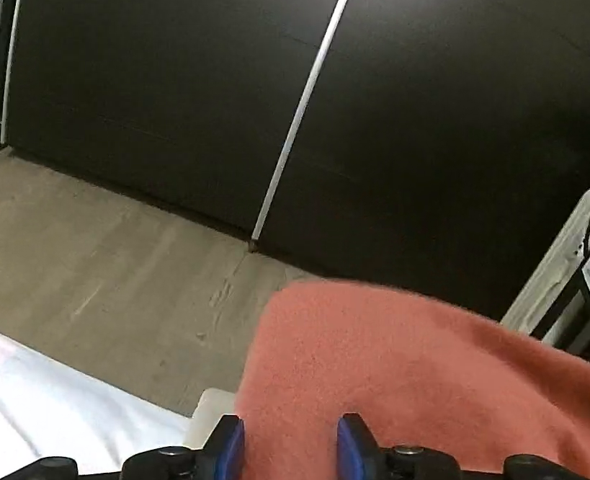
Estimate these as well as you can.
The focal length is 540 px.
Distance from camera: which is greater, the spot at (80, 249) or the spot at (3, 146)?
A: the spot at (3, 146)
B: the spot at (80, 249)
A
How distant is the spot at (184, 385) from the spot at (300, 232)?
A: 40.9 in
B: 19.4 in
B
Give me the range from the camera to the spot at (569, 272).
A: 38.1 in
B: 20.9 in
A
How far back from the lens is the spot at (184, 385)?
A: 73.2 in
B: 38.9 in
B
